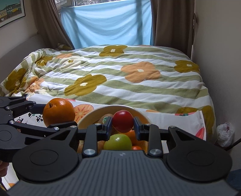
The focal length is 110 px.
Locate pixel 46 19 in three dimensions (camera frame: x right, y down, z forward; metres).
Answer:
(-1.156, -1.109, 1.134)

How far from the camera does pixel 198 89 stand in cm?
57.0

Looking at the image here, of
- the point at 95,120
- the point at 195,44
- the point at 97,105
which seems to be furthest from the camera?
the point at 195,44

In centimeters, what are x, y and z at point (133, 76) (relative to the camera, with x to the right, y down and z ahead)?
(8.2, -11.1, 75.1)

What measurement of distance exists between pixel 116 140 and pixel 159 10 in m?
1.285

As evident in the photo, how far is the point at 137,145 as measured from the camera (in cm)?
21.1

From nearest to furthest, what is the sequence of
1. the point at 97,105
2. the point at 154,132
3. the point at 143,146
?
1. the point at 154,132
2. the point at 143,146
3. the point at 97,105

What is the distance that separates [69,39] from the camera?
1466mm

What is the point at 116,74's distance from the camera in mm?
787

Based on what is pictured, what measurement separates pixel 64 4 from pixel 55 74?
113.8 centimetres

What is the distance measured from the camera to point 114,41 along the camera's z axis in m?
1.437

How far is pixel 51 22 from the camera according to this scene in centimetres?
118.9

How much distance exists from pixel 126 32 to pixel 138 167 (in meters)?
1.538

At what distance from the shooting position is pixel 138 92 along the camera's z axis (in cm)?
64.2

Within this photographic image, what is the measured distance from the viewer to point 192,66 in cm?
76.6

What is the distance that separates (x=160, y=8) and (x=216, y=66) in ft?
2.653

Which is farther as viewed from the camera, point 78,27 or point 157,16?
point 78,27

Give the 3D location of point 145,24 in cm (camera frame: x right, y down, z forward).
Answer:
(30.1, -86.9, 123.4)

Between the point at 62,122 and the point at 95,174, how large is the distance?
130mm

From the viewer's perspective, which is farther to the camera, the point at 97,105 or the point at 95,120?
the point at 97,105

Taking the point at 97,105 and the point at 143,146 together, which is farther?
the point at 97,105

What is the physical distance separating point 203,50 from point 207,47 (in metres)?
0.088

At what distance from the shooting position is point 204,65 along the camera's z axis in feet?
2.707
